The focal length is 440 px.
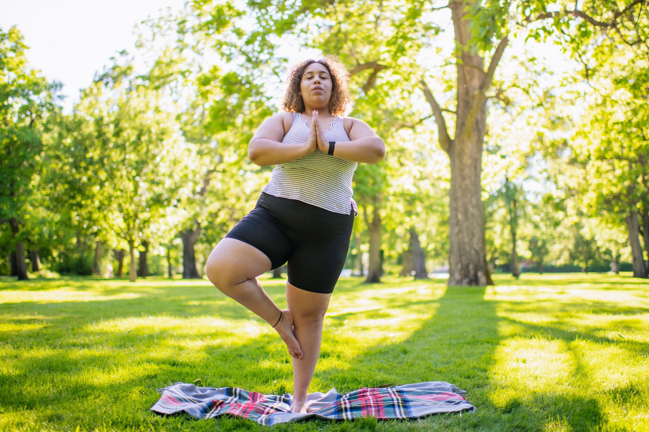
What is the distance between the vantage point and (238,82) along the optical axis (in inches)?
439

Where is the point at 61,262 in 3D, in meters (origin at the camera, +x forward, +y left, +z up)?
(32.77, 19.51, -3.41)

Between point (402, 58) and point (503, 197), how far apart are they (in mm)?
21345

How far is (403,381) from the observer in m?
3.53

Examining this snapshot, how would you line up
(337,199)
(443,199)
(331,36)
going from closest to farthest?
(337,199) → (331,36) → (443,199)

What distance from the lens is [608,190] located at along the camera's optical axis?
17.9 meters

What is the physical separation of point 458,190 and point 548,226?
104 ft

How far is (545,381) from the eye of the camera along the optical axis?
10.9 feet

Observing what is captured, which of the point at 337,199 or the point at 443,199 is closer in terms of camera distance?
the point at 337,199

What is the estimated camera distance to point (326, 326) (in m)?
6.51

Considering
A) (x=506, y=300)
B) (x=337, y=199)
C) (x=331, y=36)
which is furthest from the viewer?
(x=331, y=36)

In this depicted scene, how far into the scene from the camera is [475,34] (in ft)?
16.2

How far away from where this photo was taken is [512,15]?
682cm

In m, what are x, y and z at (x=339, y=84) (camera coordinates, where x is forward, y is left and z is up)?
(3.08, -0.11, 0.91)

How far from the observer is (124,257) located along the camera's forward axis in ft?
128

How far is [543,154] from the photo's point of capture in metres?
18.8

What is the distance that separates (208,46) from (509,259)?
48391 mm

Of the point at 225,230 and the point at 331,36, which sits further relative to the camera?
the point at 225,230

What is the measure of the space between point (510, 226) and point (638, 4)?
27.2 meters

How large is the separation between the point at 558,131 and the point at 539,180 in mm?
12802

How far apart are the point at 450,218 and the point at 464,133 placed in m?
2.46

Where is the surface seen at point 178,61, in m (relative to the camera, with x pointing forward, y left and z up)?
(12.87, 4.27, 4.53)

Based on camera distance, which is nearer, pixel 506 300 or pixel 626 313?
pixel 626 313
